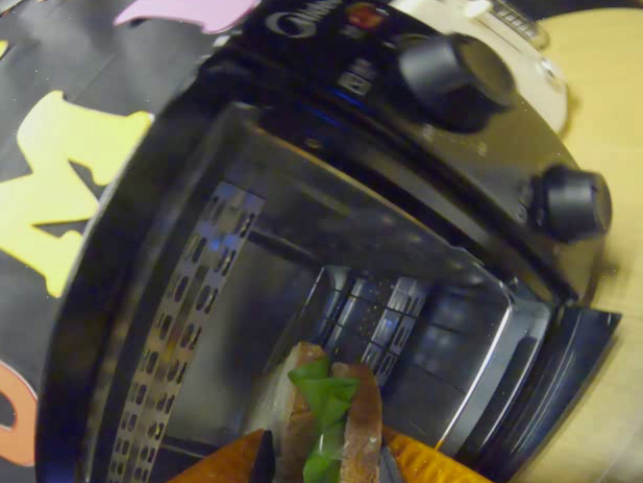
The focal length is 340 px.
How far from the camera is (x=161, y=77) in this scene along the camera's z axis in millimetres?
446

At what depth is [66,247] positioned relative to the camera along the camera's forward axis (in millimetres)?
407

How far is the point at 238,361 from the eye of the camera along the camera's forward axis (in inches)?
14.34

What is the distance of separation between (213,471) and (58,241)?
50.6cm

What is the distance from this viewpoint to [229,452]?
0.098 meters

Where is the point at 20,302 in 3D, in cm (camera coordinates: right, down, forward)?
(-48.4, 7.8, 36.3)

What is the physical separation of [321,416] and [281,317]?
0.979ft

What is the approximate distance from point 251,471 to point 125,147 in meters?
0.520

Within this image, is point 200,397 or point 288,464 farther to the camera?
point 200,397

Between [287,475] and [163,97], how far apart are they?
56.4 cm

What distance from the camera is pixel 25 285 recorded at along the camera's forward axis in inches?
14.76

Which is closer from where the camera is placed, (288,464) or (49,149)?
(288,464)

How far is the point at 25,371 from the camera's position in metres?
0.345

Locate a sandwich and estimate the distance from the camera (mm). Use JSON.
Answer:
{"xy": [327, 440], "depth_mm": 99}

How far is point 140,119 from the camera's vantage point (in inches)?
17.40

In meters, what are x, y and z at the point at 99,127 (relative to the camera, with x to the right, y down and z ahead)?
(-0.347, -0.232, 0.425)

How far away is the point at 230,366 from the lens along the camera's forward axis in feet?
1.177

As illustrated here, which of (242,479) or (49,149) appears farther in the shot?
(49,149)
